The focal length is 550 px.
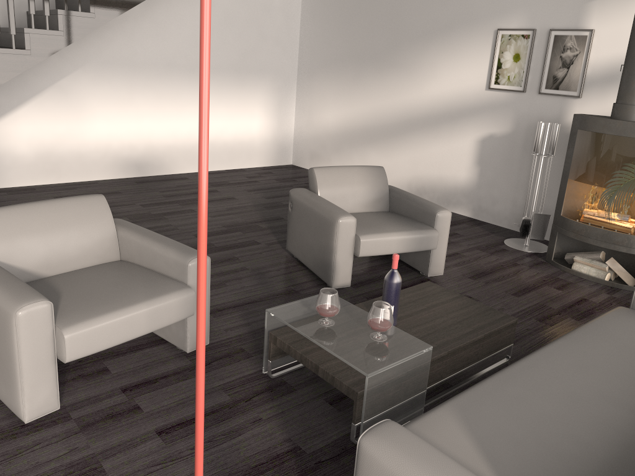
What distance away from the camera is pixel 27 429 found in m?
2.19

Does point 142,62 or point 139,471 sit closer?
point 139,471

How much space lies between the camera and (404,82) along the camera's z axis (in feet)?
20.8

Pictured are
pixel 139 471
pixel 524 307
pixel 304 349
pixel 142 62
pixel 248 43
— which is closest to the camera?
pixel 139 471

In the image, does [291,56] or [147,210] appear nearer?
[147,210]

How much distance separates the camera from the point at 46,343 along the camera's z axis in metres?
2.16

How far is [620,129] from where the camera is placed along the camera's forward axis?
3.98 meters

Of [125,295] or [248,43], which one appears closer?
[125,295]

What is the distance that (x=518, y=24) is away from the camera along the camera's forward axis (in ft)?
17.1

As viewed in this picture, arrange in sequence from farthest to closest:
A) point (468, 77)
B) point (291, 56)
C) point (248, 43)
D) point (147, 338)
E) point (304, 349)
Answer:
point (291, 56) > point (248, 43) > point (468, 77) > point (147, 338) > point (304, 349)

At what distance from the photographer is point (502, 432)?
1.72 m

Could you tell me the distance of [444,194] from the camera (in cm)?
611

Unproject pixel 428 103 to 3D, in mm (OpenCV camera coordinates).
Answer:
(1241, -1259, 6125)

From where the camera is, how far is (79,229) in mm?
2832

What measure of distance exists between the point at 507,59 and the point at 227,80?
11.5 ft

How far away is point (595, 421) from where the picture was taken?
1.82 meters

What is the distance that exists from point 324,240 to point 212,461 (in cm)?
186

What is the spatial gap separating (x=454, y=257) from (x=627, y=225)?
51.3 inches

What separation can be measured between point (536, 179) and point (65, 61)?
495 centimetres

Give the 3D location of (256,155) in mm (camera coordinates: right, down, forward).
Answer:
(-854, -852, 7687)

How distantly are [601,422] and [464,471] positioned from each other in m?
0.74

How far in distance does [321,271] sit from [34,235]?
183cm

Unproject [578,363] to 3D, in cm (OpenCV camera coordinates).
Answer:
(103, 58, 217)
